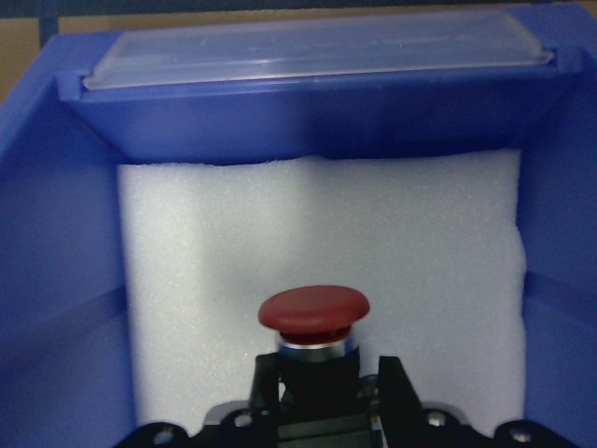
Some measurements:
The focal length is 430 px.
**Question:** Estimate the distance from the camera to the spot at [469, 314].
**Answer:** 18.7 cm

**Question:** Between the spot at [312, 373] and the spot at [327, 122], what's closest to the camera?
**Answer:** The spot at [312, 373]

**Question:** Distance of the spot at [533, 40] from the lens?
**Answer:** 14.8 cm

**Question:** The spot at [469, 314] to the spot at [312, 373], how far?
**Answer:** 8.4 cm

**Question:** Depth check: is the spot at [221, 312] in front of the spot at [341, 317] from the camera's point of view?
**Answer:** No

